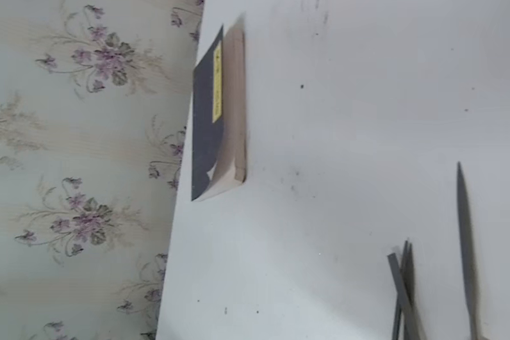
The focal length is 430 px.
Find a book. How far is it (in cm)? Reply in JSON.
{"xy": [220, 114], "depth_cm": 51.8}
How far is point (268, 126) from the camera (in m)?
0.479
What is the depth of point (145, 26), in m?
0.657
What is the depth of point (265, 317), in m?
0.457
